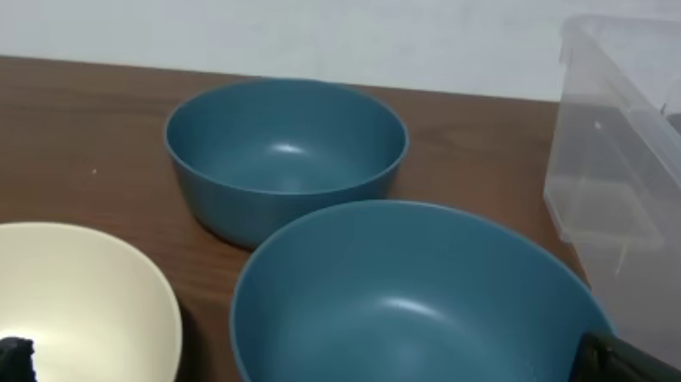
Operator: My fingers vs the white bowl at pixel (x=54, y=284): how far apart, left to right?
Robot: left 12 centimetres
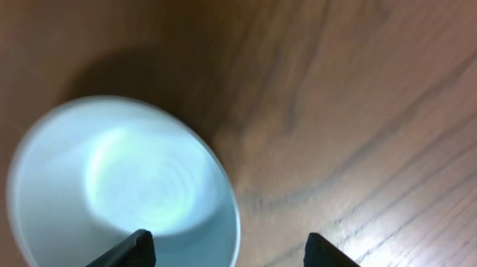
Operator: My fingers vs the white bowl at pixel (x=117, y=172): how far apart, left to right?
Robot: left 7 centimetres
